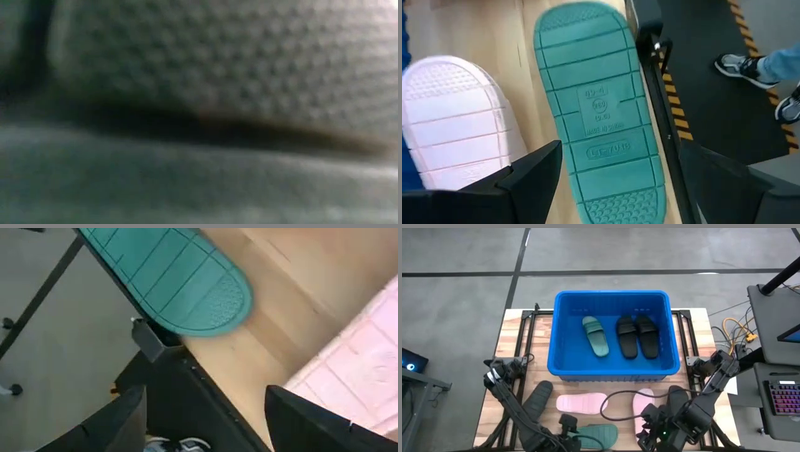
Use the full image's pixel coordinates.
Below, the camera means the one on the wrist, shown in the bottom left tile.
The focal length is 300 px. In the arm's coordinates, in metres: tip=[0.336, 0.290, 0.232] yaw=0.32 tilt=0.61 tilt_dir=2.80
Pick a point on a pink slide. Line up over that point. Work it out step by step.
Pink slide: at (391, 367)
Going straight down, the gripper lands at: (304, 363)
Error right in the picture ≈ 0.071 m
Error up in the picture ≈ 0.002 m
Picture right, in the arm's axes = (cos(yaw), sin(yaw)) = (cos(0.32), sin(0.32)) = (0.949, 0.315)
Picture up, in the arm's axes = (-sin(yaw), cos(yaw)) = (-0.315, 0.949)
Move = error right * picture right + error up * picture up = 0.071 * (0.949, 0.315) + 0.002 * (-0.315, 0.949) = (0.067, 0.024) m
Target = tip + move = (0.336, 0.290) + (0.067, 0.024) = (0.403, 0.314) m
Length of the move = sqrt(0.067^2 + 0.024^2) = 0.071 m
Lined up before the move (within 0.02 m)? 0.071 >= 0.02, so no
